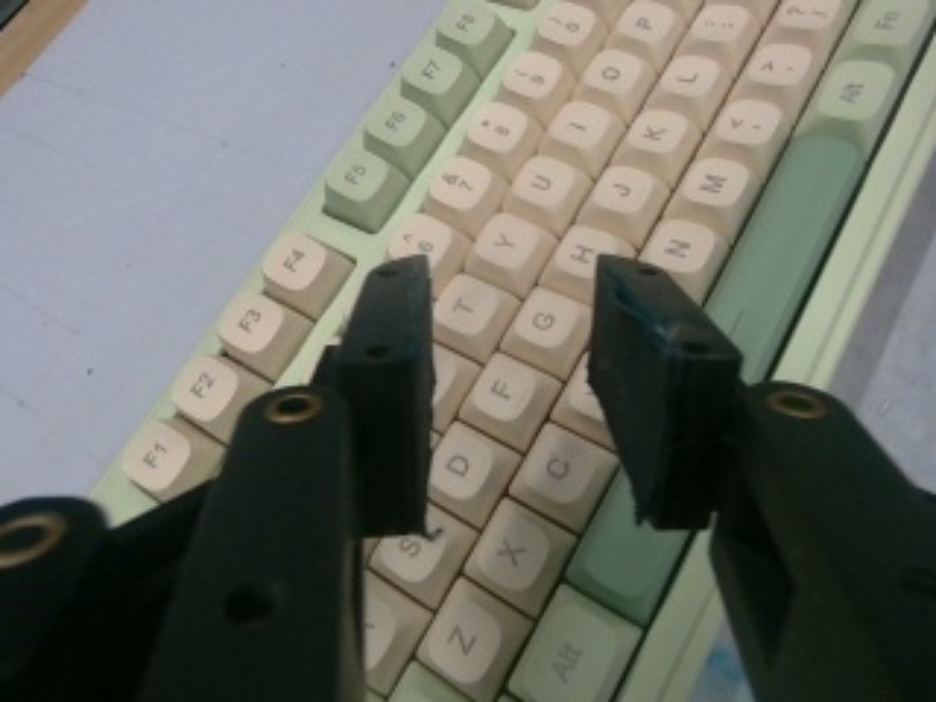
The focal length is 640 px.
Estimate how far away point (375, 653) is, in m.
0.123
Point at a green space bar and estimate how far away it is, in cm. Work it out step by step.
Pixel: (756, 296)
Edge pixels: (743, 234), (814, 269)
Span in the image = √((814 - 743)² + (269 - 234)²) = 79 px
Actual span ≈ 1.7 cm
Depth = focal length × actual span / span in the image = 640 × 1.7 / 79 = 13.8 cm
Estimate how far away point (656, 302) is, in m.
0.092
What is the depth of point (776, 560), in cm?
7.5
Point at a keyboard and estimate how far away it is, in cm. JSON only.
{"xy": [688, 136], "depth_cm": 15.5}
